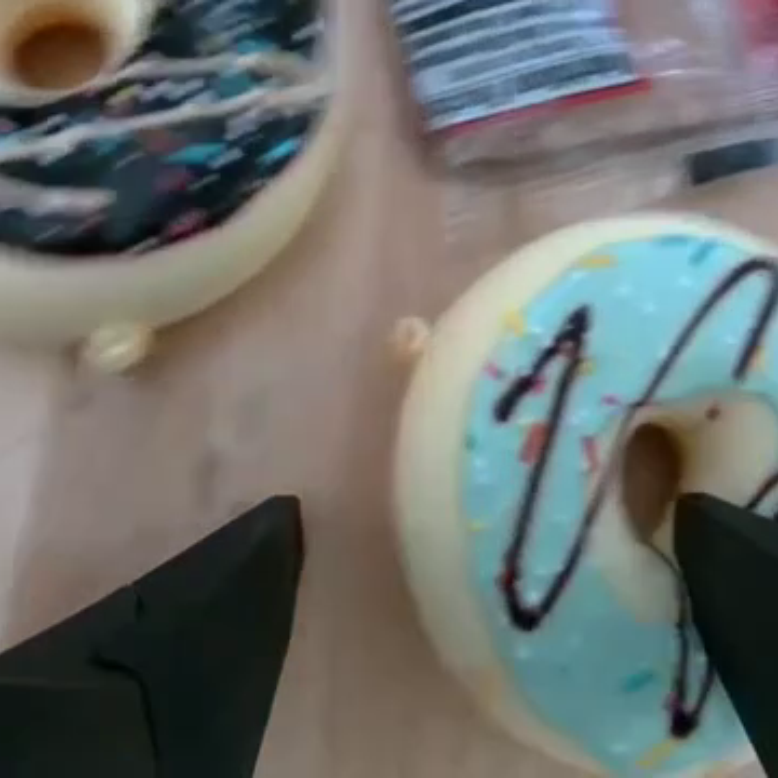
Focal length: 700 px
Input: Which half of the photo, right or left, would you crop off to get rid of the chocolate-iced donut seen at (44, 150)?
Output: Left
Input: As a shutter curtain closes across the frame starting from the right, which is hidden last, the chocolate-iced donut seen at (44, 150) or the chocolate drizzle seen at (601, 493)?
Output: The chocolate-iced donut
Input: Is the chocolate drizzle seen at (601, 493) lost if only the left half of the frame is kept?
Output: Yes
